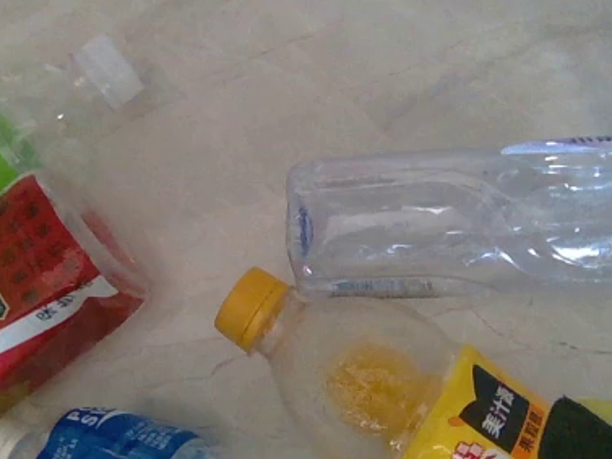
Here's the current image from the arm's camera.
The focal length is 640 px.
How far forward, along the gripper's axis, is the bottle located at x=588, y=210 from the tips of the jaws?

13.1 cm.

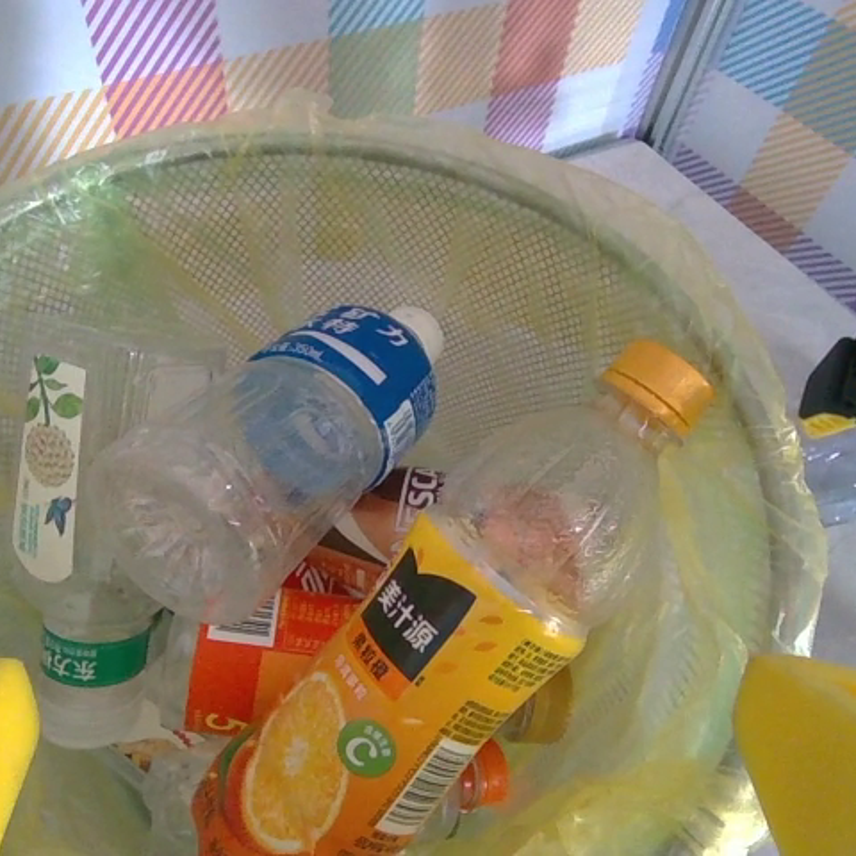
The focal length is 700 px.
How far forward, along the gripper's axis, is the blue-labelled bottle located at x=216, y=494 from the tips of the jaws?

10.4 cm.

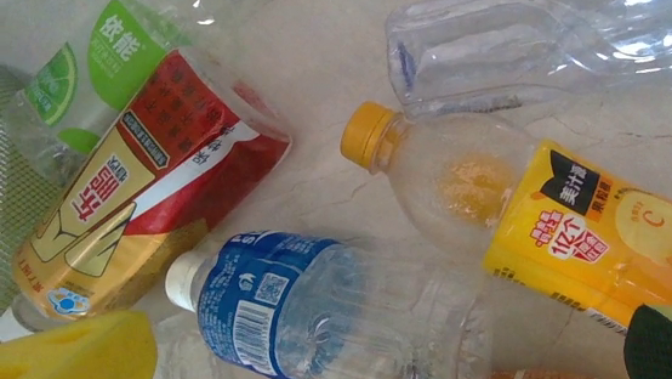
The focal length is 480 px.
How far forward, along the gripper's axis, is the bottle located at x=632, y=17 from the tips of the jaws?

13.2 cm.

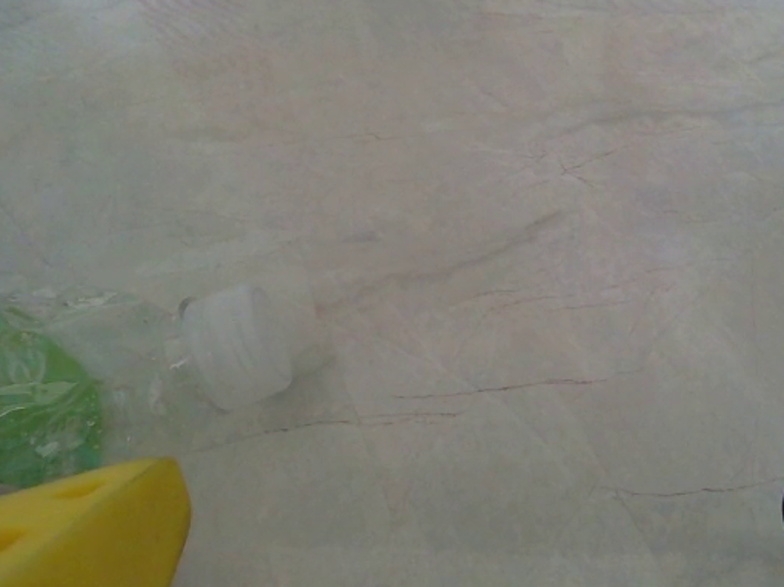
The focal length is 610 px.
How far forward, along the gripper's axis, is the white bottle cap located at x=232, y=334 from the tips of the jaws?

6.2 cm.

